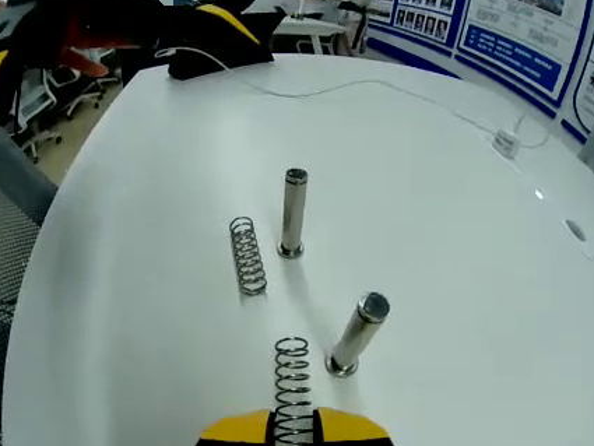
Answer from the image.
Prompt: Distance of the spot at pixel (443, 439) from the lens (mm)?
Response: 105mm, roughly.

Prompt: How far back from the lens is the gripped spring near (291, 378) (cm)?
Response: 12.7cm, roughly.

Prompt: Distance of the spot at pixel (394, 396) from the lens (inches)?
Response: Somewhere near 4.9in.

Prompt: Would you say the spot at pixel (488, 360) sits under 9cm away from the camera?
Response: no

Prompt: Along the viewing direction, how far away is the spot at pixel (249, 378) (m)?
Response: It's about 0.127m away.

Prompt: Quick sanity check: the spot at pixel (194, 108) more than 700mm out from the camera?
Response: no

